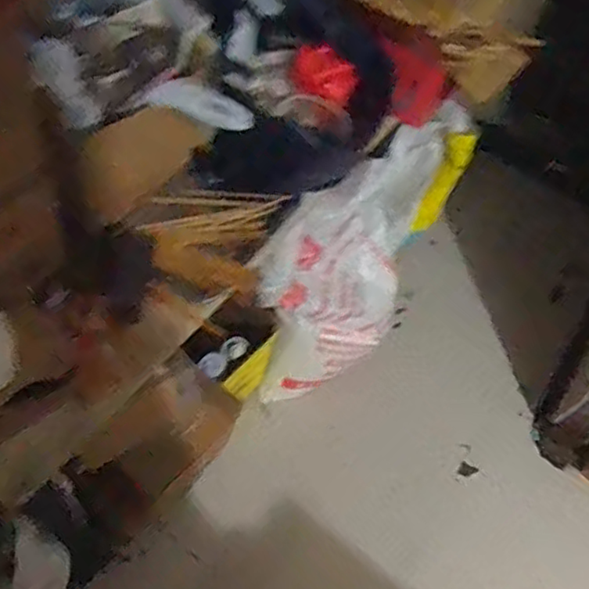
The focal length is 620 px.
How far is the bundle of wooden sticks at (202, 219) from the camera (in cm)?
114.7
